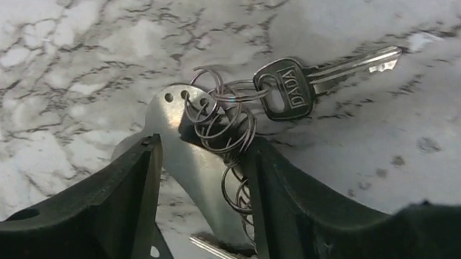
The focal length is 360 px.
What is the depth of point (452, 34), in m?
0.117
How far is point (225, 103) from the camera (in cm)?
15.3
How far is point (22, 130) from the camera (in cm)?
20.4
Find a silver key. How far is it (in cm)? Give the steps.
Pixel: (299, 83)
Endpoints: (261, 100), (396, 46)
Apparent size = sqrt((396 - 261)**2 + (100 - 46)**2) = 145 px
Real size ~ 5.3 cm
Depth = focal length * real size / apparent size = 360 * 5.3 / 145 = 13.2 cm
